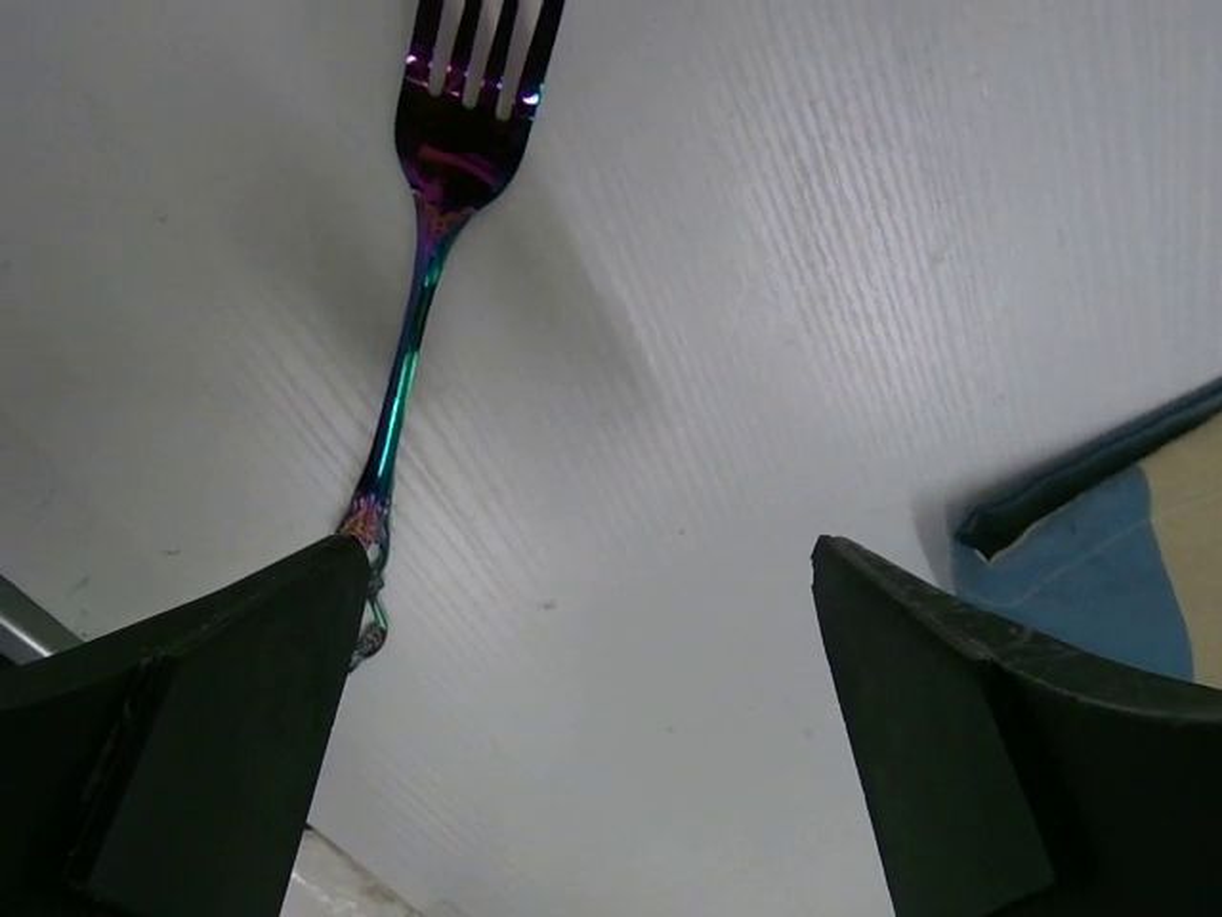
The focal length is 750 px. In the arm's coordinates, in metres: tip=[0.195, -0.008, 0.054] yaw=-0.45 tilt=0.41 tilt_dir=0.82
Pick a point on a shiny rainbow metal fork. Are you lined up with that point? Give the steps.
Shiny rainbow metal fork: at (411, 335)
Where the gripper would land: (568, 441)
Error right in the image ~ -0.035 m
Error up in the image ~ 0.032 m
Image right, in the arm's axes = (cos(yaw), sin(yaw)) = (cos(-0.45), sin(-0.45)) = (0.900, -0.435)
Image up, in the arm's axes = (-sin(yaw), cos(yaw)) = (0.435, 0.900)
Move = error right * image right + error up * image up = -0.035 * (0.900, -0.435) + 0.032 * (0.435, 0.900) = (-0.018, 0.044) m
New position = tip + move = (0.195, -0.008) + (-0.018, 0.044) = (0.177, 0.036) m
Length of the move = sqrt((-0.018)**2 + 0.044**2) = 0.048 m
Lined up (within 0.02 m)? 0.048 >= 0.02, so no
